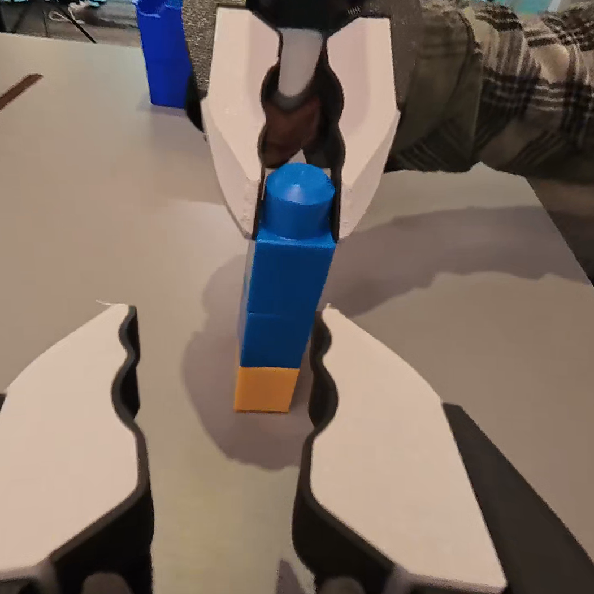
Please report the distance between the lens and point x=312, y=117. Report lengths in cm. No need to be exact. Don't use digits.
Twenty-five centimetres.
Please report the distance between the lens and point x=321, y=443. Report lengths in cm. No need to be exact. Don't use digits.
Eight centimetres.
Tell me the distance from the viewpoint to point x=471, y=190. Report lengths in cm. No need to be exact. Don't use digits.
Fifty centimetres.
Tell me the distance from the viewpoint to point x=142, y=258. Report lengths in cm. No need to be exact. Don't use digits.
Thirty-four centimetres.
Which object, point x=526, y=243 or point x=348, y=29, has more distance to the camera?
Point x=526, y=243.
